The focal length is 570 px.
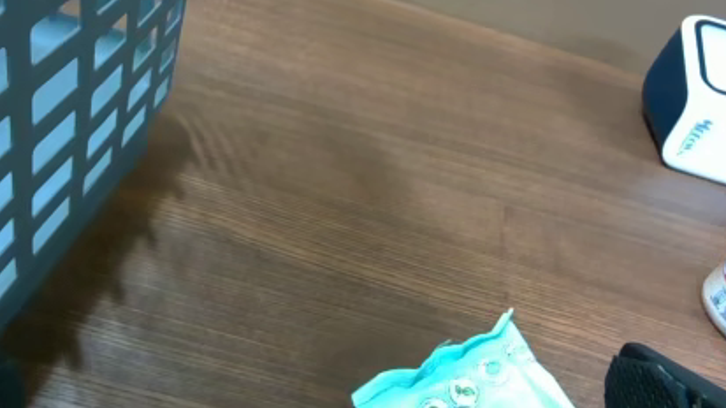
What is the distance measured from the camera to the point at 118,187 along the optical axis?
12.30 inches

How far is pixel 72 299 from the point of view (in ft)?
0.846

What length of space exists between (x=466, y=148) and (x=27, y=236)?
12.09 inches

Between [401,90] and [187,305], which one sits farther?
[401,90]

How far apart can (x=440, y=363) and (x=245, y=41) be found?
319 millimetres

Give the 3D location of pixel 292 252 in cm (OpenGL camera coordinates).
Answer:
(-3.9, -2.6, -31.5)

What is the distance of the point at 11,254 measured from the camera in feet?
0.645

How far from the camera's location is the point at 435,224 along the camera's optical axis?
1.183 feet

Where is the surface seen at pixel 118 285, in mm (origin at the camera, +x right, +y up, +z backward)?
(-118, -40, -270)

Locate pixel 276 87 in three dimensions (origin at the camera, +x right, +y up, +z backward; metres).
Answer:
(-0.066, 0.089, -0.425)

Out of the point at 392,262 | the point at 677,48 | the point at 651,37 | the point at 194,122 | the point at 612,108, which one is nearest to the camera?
the point at 392,262

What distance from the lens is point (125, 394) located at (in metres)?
0.235

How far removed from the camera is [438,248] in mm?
346

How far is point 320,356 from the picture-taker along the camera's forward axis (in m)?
0.274

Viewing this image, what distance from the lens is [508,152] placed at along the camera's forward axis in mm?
441

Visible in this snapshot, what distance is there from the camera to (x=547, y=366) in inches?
12.05

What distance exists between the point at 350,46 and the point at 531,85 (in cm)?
17.1

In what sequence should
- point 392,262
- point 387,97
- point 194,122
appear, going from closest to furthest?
1. point 392,262
2. point 194,122
3. point 387,97

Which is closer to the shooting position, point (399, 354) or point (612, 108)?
point (399, 354)

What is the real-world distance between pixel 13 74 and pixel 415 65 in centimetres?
39.1

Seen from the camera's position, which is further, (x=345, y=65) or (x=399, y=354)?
(x=345, y=65)

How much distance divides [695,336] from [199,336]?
28.3 cm

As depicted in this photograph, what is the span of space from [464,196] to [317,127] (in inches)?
4.42
